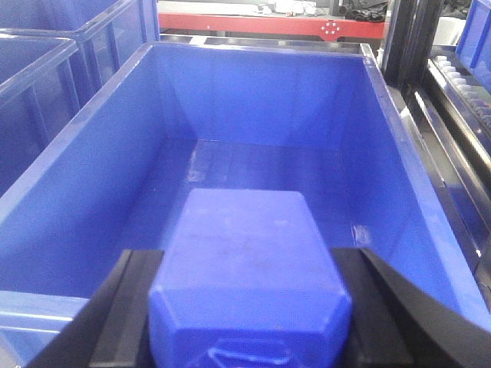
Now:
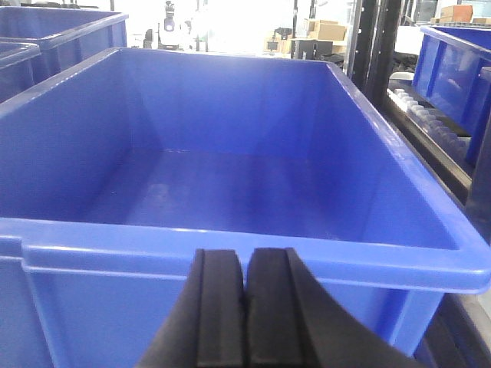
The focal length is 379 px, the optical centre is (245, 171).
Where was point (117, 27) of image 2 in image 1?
[148, 0]
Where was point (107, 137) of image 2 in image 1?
[145, 137]
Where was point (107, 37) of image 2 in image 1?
[138, 12]
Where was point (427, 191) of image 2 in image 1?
[448, 260]
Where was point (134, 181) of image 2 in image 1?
[171, 178]
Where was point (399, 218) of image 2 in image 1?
[420, 271]
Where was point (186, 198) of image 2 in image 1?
hidden
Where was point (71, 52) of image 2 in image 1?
[105, 38]
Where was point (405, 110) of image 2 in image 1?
[444, 86]
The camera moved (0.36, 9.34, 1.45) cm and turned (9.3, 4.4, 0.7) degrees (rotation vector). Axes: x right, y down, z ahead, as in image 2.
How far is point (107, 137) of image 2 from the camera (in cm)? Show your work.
Same point in image 1: (145, 137)
Lens distortion: small
Corrected for the turn = (145, 137) rotated by (-9.3, -4.4, -0.7) degrees = (113, 200)
Parallax in y = 200 - 137 = 63 px
Pixels from centre = 200 - 171 = 29 px
Depth = (focal length * move down - pixels from centre * move ahead) / parallax = (379 * 9.34 - 29 * 1.45) / 63 = (3539.86 - 42.05) / 63 = 3497.81 / 63 = 55.5 cm
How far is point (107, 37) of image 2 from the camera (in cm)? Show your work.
Same point in image 1: (138, 12)
Lens distortion: small
Corrected for the turn = (138, 12) rotated by (-9.3, -4.4, -0.7) degrees = (111, 79)
Parallax in y = 79 - 37 = 42 px
Pixels from centre = 79 - 171 = -92 px
Depth = (focal length * move down - pixels from centre * move ahead) / parallax = (379 * 9.34 - (-92) * 1.45) / 42 = (3539.86 - (-133.4)) / 42 = 3673.26 / 42 = 87.5 cm
